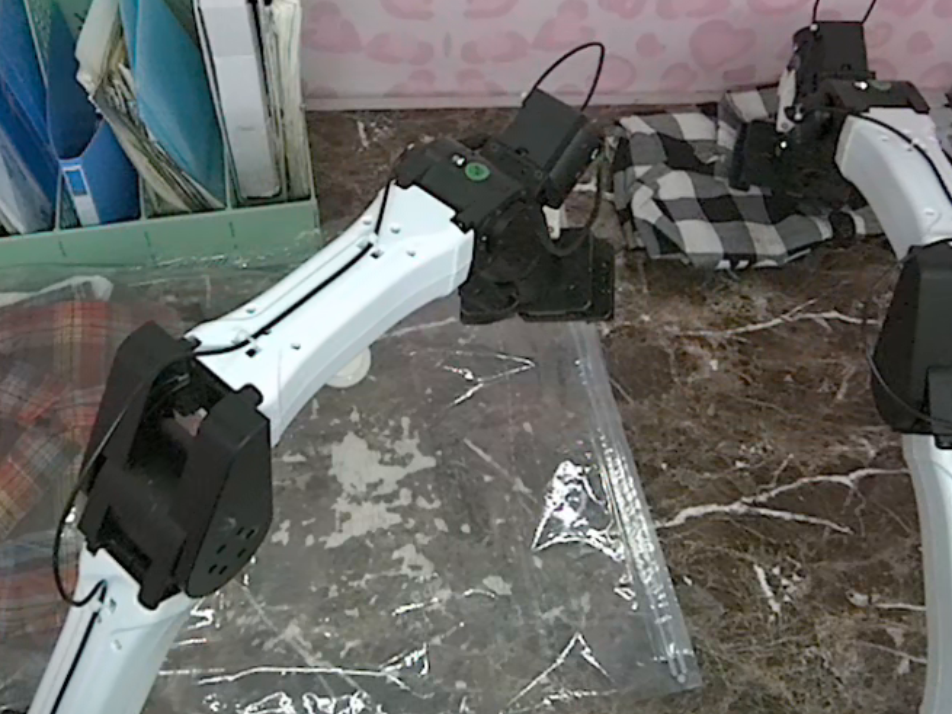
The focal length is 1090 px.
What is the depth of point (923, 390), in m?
0.701
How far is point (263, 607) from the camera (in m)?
0.878
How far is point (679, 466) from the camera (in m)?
0.954
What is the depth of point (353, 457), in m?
0.969
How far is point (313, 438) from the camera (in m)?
0.973
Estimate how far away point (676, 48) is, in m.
1.228
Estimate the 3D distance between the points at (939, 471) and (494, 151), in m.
0.353
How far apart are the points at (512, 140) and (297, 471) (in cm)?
39.4
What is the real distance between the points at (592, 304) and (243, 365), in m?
0.335
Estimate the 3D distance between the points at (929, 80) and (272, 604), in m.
0.936
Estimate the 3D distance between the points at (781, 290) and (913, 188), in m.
0.326
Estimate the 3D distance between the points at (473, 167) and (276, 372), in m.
0.195
